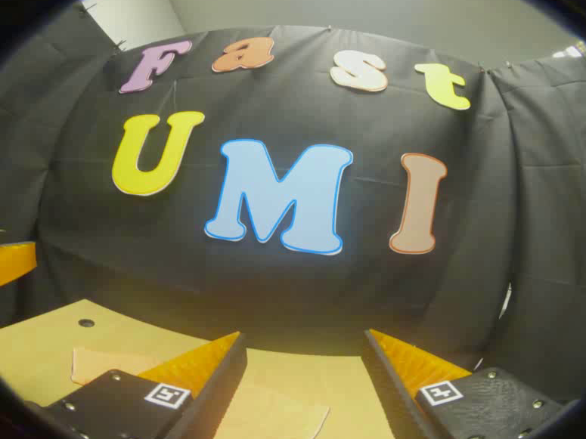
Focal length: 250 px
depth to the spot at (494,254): 54.1cm
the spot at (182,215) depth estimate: 59.3cm
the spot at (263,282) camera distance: 57.8cm
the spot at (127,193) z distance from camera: 59.5cm
